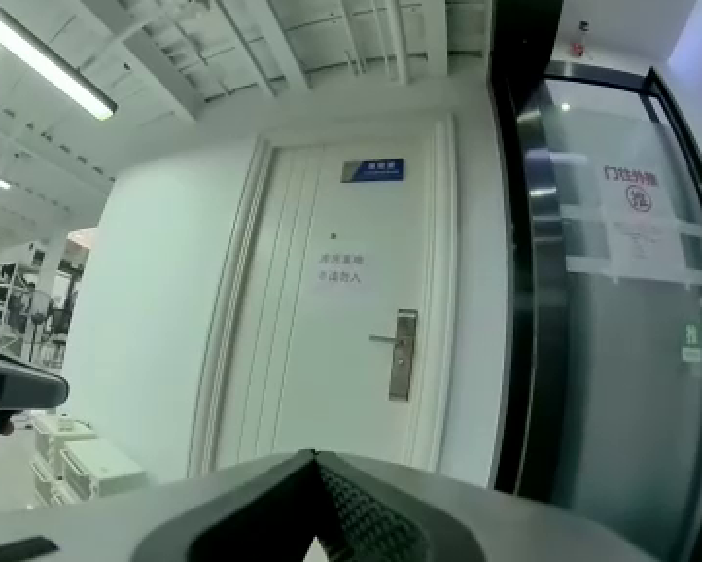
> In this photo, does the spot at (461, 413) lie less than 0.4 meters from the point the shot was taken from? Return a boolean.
false
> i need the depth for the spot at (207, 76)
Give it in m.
1.84 meters
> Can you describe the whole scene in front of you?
I'm facing a closed white door with a metal lever handle, a blue sign and a paper notice on it. To the right is a frosted glass door in a dark frame with red Chinese writing, and to the left are a white wall, low white furniture and a more cluttered area further back. The ceiling is white with exposed beams and pipes and a long bright light.
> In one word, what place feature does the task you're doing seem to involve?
Door
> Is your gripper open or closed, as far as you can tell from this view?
It's hard to tell
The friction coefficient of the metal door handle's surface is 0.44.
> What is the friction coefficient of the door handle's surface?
0.44
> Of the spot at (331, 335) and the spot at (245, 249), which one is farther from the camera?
the spot at (245, 249)
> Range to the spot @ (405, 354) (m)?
1.08 meters
